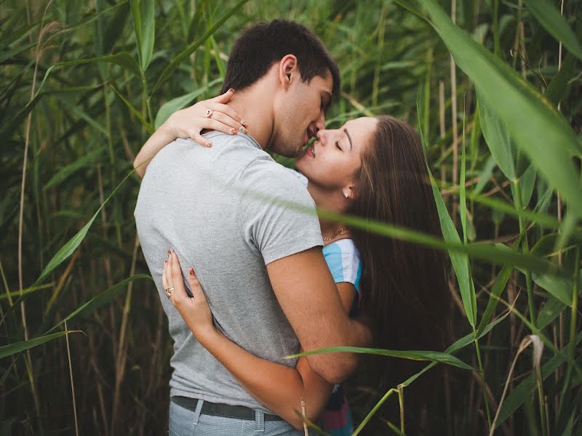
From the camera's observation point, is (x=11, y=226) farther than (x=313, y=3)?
No

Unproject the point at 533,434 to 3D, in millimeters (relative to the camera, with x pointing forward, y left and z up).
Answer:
(533, -273, -244)

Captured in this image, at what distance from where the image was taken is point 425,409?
1341mm

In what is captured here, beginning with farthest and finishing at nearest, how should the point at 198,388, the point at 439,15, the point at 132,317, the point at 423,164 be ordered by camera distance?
1. the point at 132,317
2. the point at 423,164
3. the point at 198,388
4. the point at 439,15

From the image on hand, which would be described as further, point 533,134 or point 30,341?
point 30,341

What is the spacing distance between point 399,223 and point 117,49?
36.6 inches

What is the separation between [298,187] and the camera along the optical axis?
712 mm

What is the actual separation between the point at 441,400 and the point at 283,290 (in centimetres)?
95

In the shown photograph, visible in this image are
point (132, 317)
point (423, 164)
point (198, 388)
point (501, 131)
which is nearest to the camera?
point (501, 131)

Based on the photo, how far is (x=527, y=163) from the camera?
666 millimetres

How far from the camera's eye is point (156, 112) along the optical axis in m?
1.39

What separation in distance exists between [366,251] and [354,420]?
0.67 m

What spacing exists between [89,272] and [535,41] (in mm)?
1284

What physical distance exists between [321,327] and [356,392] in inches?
37.0

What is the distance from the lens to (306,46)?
1.01m

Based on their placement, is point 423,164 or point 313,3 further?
point 313,3

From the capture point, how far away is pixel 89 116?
4.26ft

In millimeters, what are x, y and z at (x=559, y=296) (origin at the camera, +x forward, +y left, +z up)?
(599, -340, -100)

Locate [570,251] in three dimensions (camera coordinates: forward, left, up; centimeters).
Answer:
(63, -38, -4)

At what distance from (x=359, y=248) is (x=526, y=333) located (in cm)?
60

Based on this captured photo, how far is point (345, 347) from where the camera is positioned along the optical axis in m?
0.63

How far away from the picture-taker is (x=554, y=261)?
86 cm

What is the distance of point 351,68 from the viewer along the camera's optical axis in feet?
5.09
